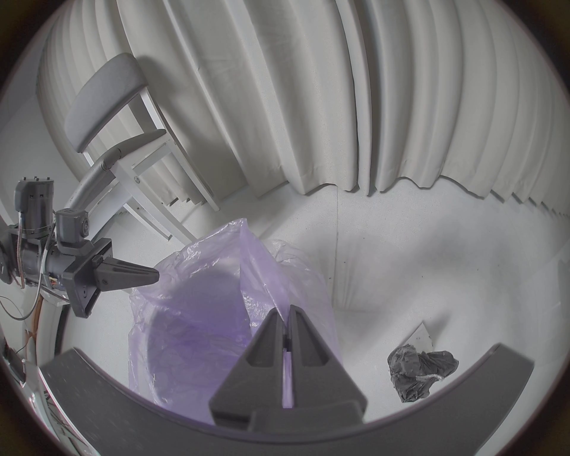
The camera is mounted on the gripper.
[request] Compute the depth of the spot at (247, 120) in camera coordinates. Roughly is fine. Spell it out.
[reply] four hundred fifty millimetres
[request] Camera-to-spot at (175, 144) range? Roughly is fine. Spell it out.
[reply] four hundred forty-nine millimetres
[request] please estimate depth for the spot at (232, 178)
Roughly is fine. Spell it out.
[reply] seven hundred two millimetres
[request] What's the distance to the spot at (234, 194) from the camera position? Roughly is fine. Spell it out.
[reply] seven hundred fifty-nine millimetres
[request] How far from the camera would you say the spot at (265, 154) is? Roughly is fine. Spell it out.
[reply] five hundred fifty-nine millimetres
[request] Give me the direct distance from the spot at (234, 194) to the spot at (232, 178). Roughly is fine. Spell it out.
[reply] eighty-eight millimetres
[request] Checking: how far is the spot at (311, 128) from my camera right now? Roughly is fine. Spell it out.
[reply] four hundred twenty-eight millimetres
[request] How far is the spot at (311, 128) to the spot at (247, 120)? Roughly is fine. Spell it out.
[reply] two hundred seventeen millimetres
